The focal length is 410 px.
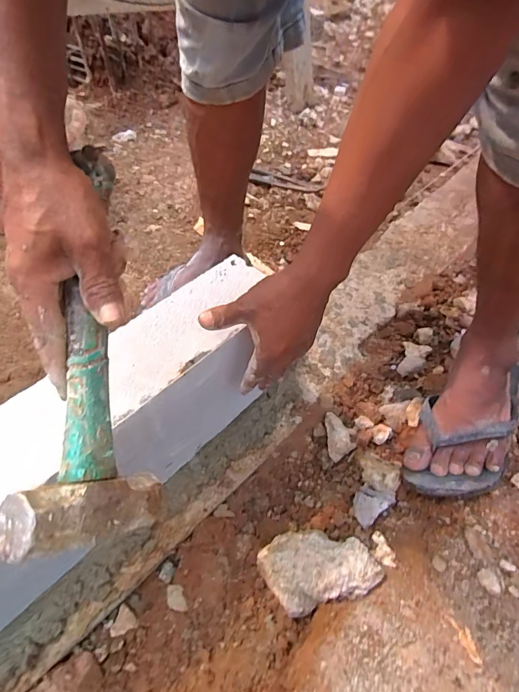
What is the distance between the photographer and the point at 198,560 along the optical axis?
52.1 cm

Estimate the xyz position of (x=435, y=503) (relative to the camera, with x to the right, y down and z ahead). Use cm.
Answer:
(21.1, 18.9, 49.6)

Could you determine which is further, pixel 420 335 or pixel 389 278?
pixel 389 278

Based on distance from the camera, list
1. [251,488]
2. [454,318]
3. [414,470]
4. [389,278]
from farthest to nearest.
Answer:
[389,278] > [454,318] > [251,488] > [414,470]

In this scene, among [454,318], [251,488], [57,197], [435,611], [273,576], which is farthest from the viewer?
[454,318]

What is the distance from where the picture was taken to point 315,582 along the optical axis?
0.41 meters

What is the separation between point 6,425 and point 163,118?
1.18 meters

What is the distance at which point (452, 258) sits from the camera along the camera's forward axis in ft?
2.92

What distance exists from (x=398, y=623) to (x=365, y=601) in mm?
33

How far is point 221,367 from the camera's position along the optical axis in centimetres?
47.4

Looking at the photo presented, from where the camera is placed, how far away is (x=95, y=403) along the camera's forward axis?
281 millimetres

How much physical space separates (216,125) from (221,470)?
462 millimetres

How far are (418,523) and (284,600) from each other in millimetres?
179

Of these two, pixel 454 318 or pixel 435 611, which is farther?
pixel 454 318

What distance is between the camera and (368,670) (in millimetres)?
351

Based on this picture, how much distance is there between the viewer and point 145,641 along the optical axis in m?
0.47

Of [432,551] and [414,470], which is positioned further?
[414,470]

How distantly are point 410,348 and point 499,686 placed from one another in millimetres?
474

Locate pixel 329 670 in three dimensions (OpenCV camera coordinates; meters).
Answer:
(0.057, 0.267, 0.340)

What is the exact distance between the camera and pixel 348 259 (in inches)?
14.63

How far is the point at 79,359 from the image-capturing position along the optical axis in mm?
283

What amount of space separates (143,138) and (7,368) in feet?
2.64

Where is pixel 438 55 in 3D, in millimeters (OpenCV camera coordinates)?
(113, -183, 260)
